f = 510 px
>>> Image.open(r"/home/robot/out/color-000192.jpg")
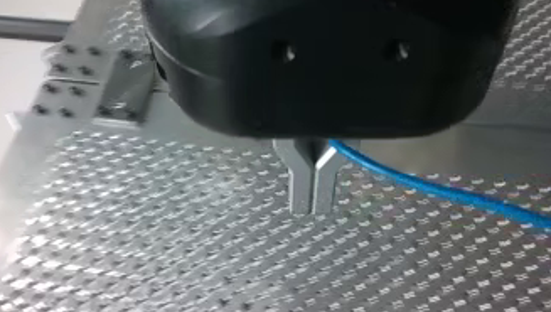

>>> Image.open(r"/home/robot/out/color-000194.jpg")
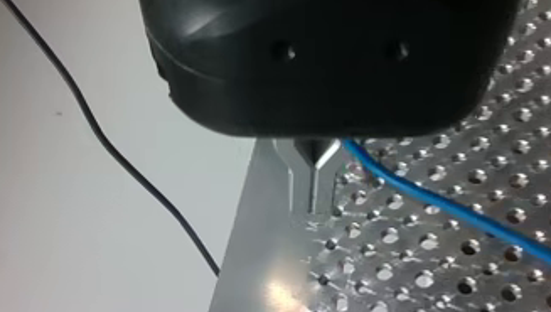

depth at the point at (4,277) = 1065 mm
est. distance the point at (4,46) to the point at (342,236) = 1389 mm
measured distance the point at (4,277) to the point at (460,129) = 1061 mm
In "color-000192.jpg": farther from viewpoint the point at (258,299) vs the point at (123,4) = the point at (123,4)
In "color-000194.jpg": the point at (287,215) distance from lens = 297 mm
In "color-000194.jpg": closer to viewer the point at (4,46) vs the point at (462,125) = the point at (462,125)
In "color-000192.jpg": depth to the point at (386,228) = 460 mm
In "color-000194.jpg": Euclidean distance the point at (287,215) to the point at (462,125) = 111 mm
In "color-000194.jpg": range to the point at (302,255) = 283 mm
